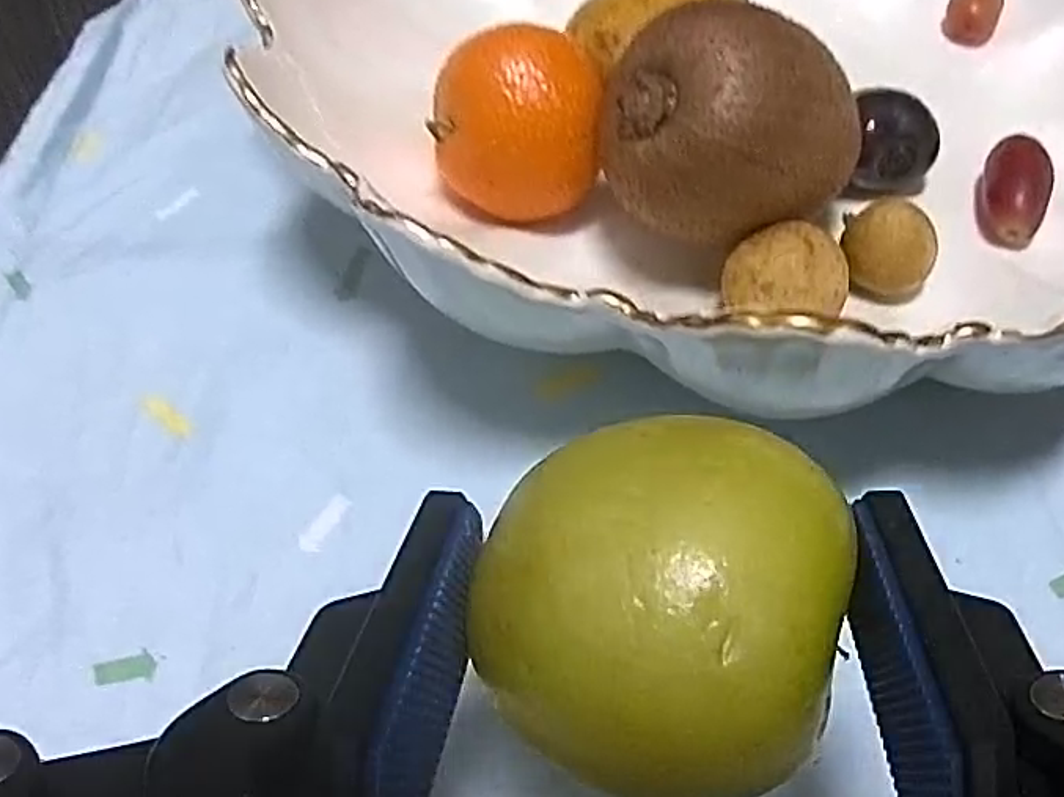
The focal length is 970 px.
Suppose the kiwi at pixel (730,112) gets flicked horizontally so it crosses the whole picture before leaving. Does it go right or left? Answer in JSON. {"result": "left"}
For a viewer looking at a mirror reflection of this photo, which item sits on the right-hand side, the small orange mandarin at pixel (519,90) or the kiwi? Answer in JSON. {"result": "the small orange mandarin"}
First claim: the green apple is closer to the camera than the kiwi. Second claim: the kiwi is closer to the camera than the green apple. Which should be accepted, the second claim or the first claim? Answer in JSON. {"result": "the first claim"}
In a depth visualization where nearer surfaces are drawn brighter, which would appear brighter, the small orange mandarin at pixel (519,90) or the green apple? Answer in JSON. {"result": "the green apple"}
